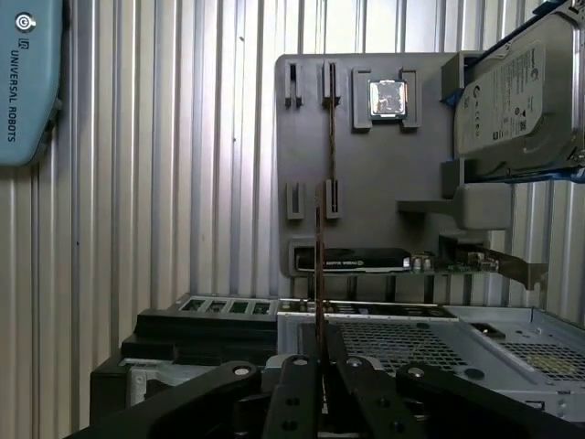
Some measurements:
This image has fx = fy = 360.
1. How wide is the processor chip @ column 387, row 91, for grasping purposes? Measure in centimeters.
3.4
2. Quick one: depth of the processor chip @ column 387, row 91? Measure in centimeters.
33.4
